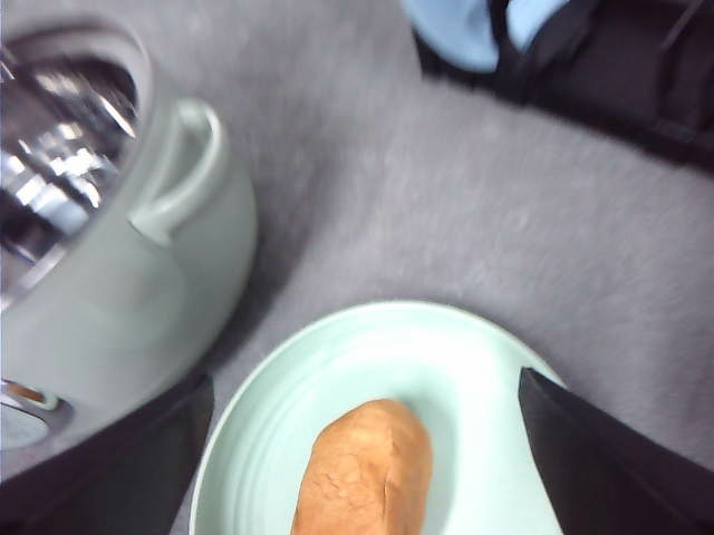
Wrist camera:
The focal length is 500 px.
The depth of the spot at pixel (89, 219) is 23cm.
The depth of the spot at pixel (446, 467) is 26cm.
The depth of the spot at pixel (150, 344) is 27cm.
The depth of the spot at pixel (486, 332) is 26cm.
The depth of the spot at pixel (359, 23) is 47cm.
